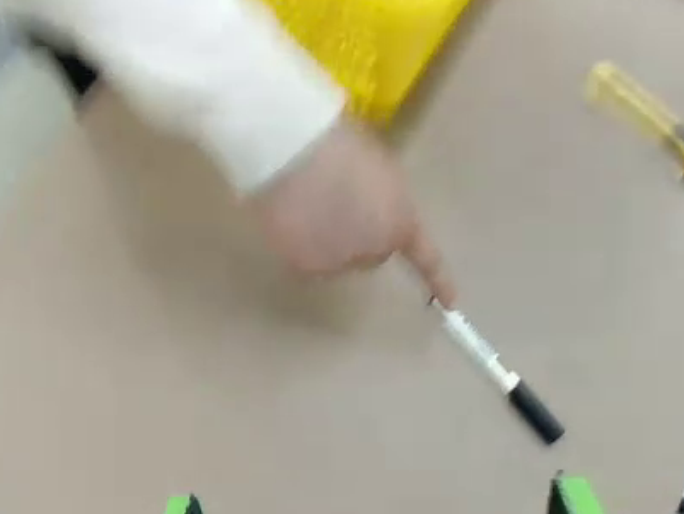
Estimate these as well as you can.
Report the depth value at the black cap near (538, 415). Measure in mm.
About 407 mm
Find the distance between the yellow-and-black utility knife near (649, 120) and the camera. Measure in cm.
About 50.5 cm
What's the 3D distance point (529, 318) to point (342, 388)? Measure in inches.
About 5.8 in
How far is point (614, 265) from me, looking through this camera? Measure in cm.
About 45.9 cm
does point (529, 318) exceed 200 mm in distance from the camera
Yes
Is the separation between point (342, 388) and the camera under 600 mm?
Yes
